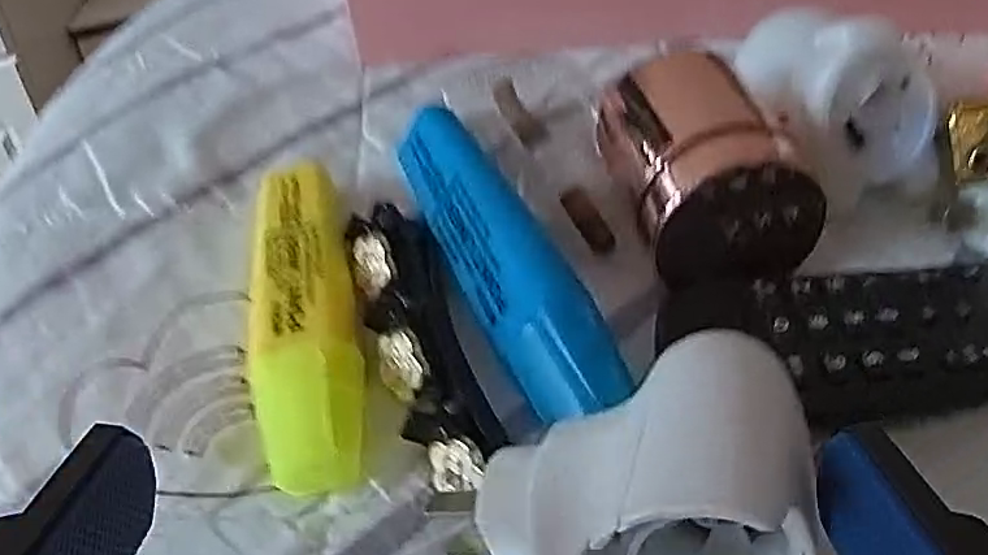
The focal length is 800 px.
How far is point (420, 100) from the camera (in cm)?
27.1
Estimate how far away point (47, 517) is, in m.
0.08
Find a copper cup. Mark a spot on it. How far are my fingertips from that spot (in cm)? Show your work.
Where the fingertips would meet: pixel (477, 408), depth ≈ 13.1 cm
Copper cup: pixel (726, 196), depth ≈ 17.2 cm
Ahead = object depth − fingertip depth = 17.2 − 13.1 = 4.1 cm
Right of the fingertips ≈ 5.5 cm
Down from the fingertips ≈ -3.5 cm
Total distance = √(ahead² + right² + down²) = √(4.1² + 5.5² + (-3.5)²) = 7.7 cm
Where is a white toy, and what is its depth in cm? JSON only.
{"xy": [661, 478], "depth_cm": 10.7}
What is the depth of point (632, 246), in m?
0.20
